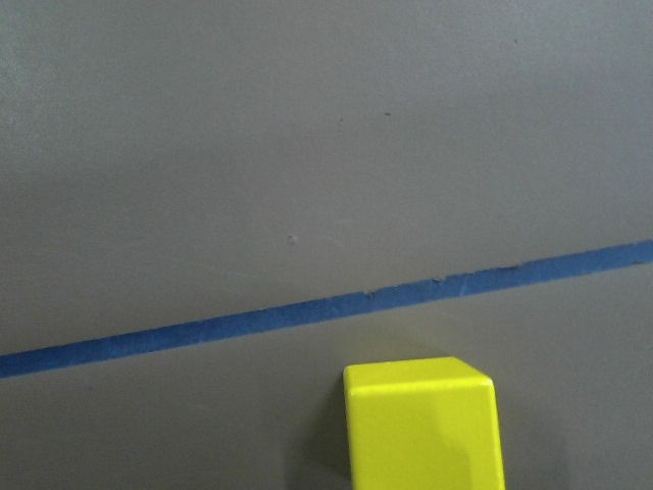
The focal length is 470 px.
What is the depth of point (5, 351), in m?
0.21
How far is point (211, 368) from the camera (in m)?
0.21
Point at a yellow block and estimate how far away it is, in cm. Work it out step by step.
Pixel: (422, 423)
Endpoints: (349, 433), (496, 421)
Size in the image = √((496 - 349)² + (433 - 421)²) = 147 px
Physical size ≈ 4.9 cm
Depth = focal length · physical size / size in the image = 470 · 4.9 / 147 = 15.7 cm
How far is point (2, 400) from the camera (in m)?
0.21
